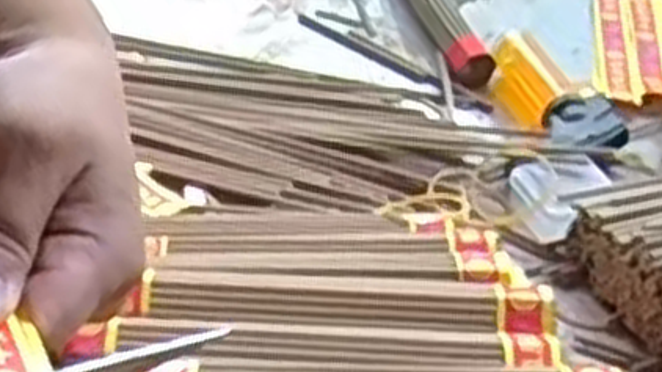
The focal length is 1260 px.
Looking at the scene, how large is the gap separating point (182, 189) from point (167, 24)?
0.18 metres

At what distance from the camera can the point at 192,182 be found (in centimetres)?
63.1

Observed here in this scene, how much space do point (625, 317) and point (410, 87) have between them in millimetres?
212

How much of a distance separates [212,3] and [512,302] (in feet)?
1.26

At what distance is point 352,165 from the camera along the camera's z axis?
640 mm

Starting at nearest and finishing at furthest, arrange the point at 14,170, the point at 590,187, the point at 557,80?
the point at 14,170, the point at 590,187, the point at 557,80

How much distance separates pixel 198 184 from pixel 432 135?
12.6 cm

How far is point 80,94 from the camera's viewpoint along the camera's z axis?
15.96 inches

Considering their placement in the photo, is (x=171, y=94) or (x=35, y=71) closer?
(x=35, y=71)

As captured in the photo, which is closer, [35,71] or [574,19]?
[35,71]

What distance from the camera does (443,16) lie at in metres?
0.77

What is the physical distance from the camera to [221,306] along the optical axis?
0.47 m

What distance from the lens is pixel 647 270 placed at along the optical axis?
1.783 feet

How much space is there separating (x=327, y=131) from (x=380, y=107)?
3.8 cm

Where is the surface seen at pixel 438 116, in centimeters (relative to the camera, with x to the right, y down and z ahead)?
(5.9, -3.8, 68.6)

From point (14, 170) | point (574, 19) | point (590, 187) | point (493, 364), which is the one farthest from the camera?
point (574, 19)

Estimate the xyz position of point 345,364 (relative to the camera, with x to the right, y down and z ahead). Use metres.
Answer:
(0.005, 0.063, 0.443)

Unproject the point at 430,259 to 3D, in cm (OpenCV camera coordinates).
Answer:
(4.1, 3.0, 51.3)

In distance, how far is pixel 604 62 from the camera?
2.433ft

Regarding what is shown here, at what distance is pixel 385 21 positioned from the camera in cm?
77.7

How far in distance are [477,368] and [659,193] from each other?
19.8 cm

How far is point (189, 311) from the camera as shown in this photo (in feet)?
1.52
